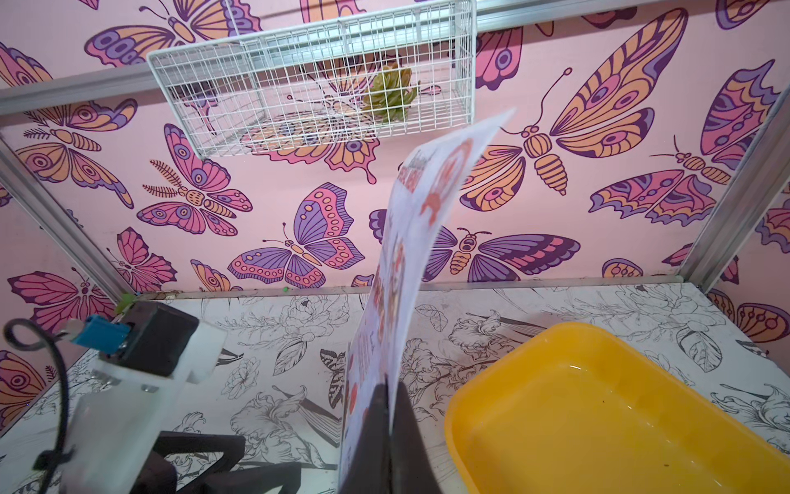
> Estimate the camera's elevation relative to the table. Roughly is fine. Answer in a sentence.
It's 40 centimeters up.
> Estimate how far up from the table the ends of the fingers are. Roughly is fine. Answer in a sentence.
The drop is 30 centimeters.
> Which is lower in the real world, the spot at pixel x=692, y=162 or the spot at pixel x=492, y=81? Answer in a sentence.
It's the spot at pixel x=692, y=162.
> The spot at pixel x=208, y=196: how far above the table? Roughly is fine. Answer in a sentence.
It's 21 centimeters up.
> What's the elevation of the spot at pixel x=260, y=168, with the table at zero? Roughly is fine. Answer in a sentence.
It's 24 centimeters up.
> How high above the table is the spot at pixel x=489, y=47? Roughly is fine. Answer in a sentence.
Its height is 36 centimeters.
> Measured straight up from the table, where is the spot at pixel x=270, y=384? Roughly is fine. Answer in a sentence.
It's 0 centimeters up.
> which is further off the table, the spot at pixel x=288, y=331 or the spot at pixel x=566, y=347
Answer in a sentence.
It's the spot at pixel x=566, y=347.
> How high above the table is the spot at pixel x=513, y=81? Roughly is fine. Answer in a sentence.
Its height is 32 centimeters.
